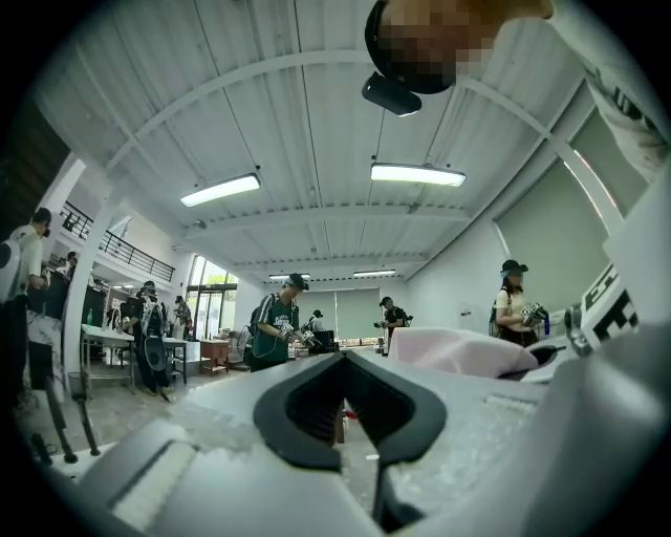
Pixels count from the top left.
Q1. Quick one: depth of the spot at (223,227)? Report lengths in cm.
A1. About 221 cm

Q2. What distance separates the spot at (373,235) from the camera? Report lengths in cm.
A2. About 311 cm

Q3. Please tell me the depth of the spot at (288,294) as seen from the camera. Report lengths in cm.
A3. About 160 cm

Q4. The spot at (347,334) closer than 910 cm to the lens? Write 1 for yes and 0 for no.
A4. 1

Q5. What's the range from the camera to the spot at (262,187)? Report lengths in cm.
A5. About 181 cm

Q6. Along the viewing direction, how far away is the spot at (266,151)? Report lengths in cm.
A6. About 136 cm

